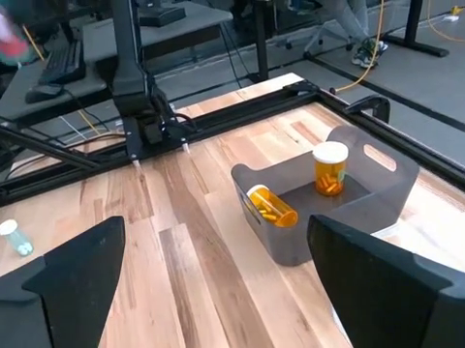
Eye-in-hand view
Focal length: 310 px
- Measure the gap from the fingertips to the white cap located at <331, 150>. Roughly is fine. Don't use digits.
- fifteen inches
